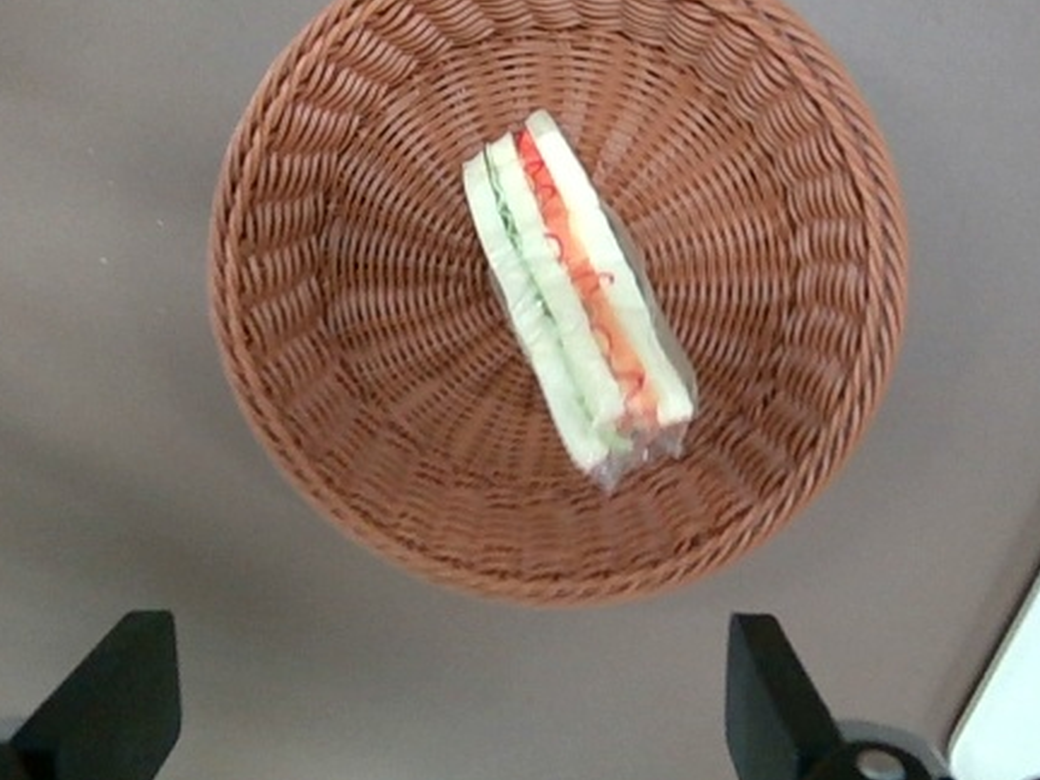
Grasp planning: width of the basket in m?

0.289 m.

How long would a straight line from the sandwich located at (x=578, y=299) to the basket located at (x=364, y=268) be in m?

0.131 m.

